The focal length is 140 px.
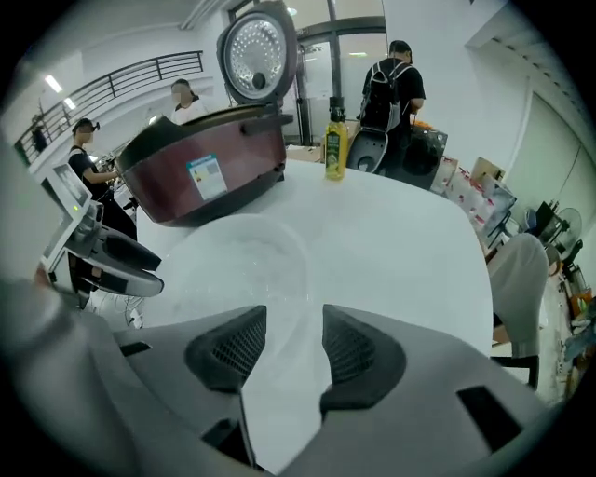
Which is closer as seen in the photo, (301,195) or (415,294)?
(415,294)

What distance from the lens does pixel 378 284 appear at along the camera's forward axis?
0.17 metres

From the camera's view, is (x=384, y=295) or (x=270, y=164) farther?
(x=270, y=164)

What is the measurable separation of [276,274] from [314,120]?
3557 millimetres

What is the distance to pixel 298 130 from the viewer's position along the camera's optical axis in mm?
2884

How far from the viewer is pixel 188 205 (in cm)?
18.7

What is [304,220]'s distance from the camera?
0.884 ft

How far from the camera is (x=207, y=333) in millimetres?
52

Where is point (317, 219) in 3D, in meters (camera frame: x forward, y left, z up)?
(0.268, -0.043, 0.031)

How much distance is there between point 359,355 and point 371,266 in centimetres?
14.8

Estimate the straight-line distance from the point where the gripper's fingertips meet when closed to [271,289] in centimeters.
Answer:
8.2

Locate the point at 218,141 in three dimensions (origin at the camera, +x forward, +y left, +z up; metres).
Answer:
(0.165, 0.110, 0.136)

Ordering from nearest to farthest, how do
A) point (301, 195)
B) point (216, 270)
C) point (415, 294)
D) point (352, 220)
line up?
1. point (415, 294)
2. point (216, 270)
3. point (352, 220)
4. point (301, 195)

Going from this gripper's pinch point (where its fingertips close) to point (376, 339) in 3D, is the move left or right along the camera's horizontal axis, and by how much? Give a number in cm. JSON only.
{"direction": "right", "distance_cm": 4.8}

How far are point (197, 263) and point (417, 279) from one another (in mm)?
338

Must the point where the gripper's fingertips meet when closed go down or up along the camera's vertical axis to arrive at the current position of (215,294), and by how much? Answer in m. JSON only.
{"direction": "down", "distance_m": 0.033}

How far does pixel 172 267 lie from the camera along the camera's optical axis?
0.18 m

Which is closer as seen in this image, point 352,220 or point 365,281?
point 365,281

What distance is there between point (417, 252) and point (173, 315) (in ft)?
1.31

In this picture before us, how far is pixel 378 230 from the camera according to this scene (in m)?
0.23

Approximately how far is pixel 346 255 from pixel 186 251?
254 millimetres

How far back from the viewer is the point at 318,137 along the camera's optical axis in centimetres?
283.1

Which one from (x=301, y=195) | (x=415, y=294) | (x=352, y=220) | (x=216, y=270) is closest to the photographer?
(x=415, y=294)

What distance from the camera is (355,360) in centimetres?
6.5

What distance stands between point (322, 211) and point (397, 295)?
0.20 meters

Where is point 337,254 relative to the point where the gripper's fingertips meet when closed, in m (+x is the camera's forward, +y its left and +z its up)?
(0.103, -0.072, 0.023)

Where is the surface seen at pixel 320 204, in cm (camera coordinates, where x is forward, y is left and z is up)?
(29.9, -5.6, 6.8)
